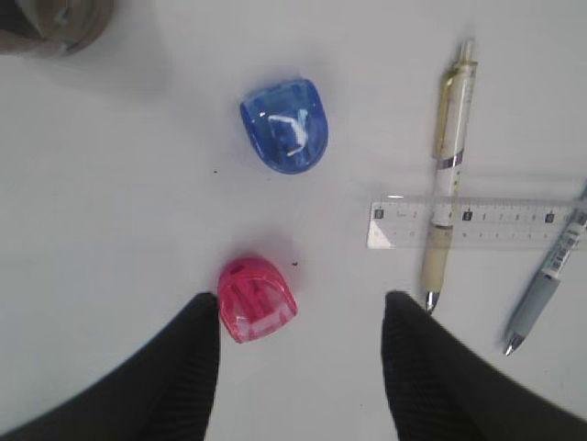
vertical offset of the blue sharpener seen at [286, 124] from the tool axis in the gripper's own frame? 3.4 cm up
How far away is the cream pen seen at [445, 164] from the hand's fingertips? approximately 14.6 cm
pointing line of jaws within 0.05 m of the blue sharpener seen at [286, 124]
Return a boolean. true
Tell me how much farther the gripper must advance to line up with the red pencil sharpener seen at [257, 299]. approximately 9.3 cm
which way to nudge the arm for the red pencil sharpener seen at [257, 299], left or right left
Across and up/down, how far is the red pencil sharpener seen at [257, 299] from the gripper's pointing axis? 2.1 cm to the left, 5.2 cm down
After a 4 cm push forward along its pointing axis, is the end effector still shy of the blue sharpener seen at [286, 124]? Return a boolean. true
